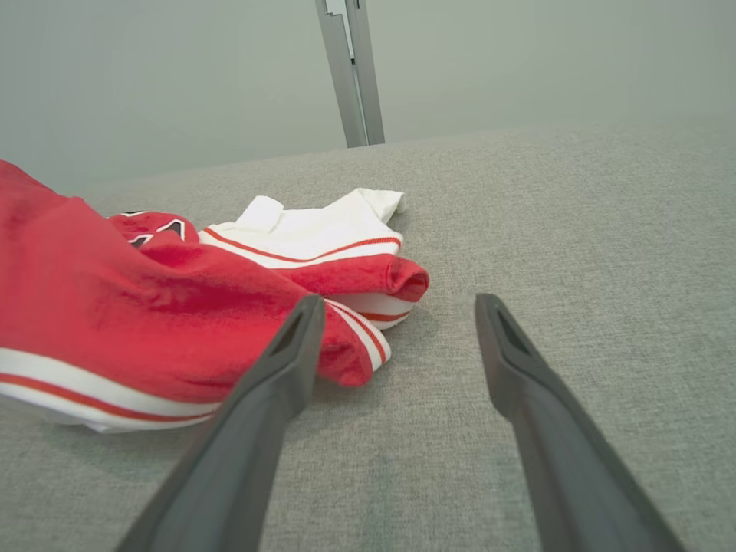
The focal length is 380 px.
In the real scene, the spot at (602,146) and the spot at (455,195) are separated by 15.0 cm, point to point.
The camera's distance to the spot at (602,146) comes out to 31.6 cm.
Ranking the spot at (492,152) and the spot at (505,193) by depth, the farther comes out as the spot at (492,152).
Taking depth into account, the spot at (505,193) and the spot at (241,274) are 20.5 cm apart.
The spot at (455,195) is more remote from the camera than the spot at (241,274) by 13.0 cm.
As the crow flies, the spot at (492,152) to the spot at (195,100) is 55.2 cm.
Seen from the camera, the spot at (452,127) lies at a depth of 65.2 cm.
